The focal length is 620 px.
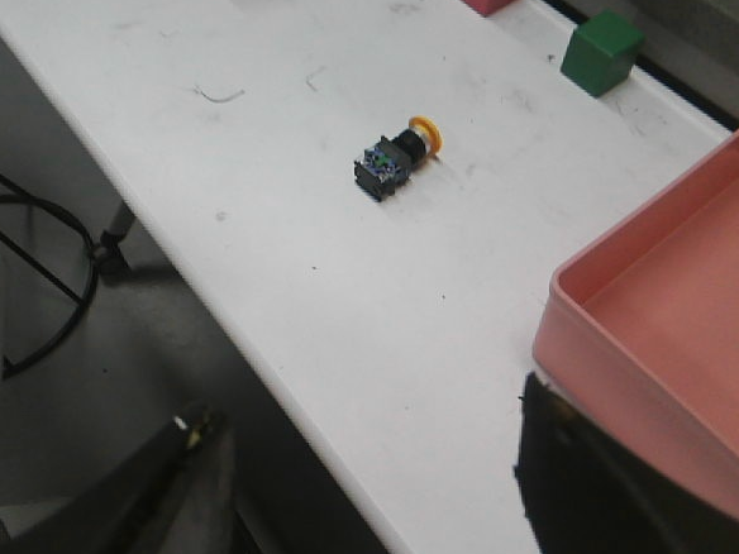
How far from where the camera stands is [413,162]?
54.0cm

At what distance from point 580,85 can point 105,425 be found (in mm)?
1037

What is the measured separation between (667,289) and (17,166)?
1.542 m

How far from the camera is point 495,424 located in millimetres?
440

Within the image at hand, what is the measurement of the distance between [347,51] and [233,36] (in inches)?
4.69

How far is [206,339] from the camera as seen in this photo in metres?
1.298

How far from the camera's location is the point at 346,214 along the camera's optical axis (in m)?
0.532

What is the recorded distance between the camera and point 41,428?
1196mm

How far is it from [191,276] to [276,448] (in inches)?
29.89

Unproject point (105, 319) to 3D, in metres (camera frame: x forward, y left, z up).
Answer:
(1.317, 0.558, -0.089)

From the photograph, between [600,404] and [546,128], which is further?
[546,128]

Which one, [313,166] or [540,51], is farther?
[540,51]

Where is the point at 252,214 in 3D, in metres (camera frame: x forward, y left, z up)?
(0.529, 0.100, 0.053)

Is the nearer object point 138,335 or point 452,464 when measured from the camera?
point 452,464

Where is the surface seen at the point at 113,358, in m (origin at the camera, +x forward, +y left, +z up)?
(1.272, 0.523, -0.166)

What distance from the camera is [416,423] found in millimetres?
438

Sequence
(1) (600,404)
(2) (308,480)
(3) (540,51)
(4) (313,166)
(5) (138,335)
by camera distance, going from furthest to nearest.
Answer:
(5) (138,335)
(2) (308,480)
(3) (540,51)
(4) (313,166)
(1) (600,404)

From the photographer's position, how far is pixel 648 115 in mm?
595

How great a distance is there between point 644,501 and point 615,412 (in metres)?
0.362

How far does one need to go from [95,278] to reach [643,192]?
116.5 centimetres

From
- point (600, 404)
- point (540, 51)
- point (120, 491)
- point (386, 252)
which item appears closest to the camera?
point (120, 491)

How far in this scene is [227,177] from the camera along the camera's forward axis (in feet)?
1.797

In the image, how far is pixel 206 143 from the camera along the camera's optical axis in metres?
0.567
